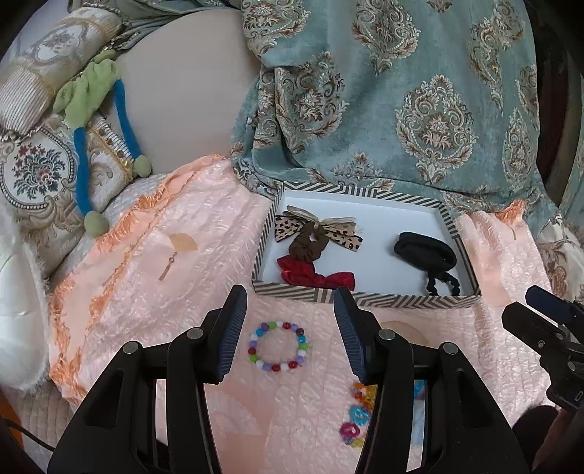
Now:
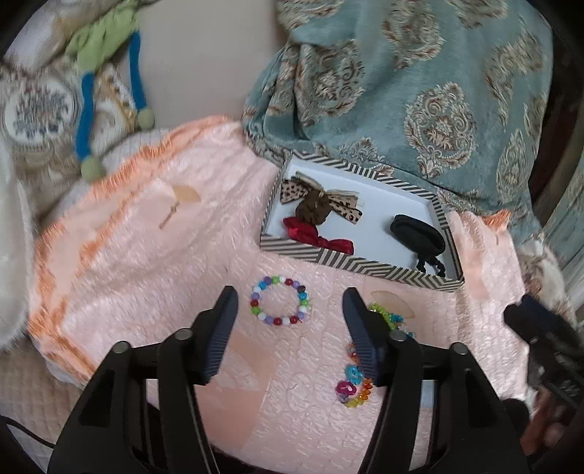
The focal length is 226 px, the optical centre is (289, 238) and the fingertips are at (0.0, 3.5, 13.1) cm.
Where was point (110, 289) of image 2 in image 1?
[116, 343]
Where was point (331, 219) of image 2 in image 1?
[329, 251]
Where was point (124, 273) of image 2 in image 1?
[129, 327]
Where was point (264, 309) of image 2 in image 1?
[262, 356]
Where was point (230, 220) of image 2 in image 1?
[224, 267]
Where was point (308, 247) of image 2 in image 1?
[303, 288]
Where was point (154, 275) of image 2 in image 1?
[154, 329]
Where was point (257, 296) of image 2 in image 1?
[254, 343]
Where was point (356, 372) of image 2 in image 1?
[361, 412]
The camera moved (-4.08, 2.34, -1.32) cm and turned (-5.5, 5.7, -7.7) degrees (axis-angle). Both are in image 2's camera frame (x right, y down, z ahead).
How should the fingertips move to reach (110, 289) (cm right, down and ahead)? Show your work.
Match in image 1: (116, 343)
Lens distortion: too large to triangulate
Depth ~ 20.0 cm
Right of the camera ~ -21.2 cm
Down from the camera ~ 6.0 cm
From the fingertips = (right, down, depth) - fingertips = (-21.2, 6.0, 20.0) - (0.0, 3.5, 13.1) = (-21.2, 2.5, 6.9) cm
Between the fingers? no
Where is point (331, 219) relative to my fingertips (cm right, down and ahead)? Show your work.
Match in image 1: (329, 251)
Lens distortion: small
Corrected for the turn = (329, 251) rotated by (5.5, -5.7, 7.7) degrees = (306, 233)
Disparity in x = 306 - 331 = -25 px
Pixels from centre = 306 - 289 = 17 px
Depth = (focal length * move right - pixels from centre * move ahead) / disparity = (226 * (-4.08) - 17 * (-1.32)) / (-25) = (-922.08 - (-22.44)) / (-25) = -899.64 / (-25) = 36.0 cm
Right of the camera ~ 6.9 cm
Down from the camera ~ -3.1 cm
From the fingertips = (right, down, depth) - fingertips = (6.9, -3.1, 36.0) - (0.0, 3.5, 13.1) = (6.9, -6.6, 22.9) cm
Between the fingers? no
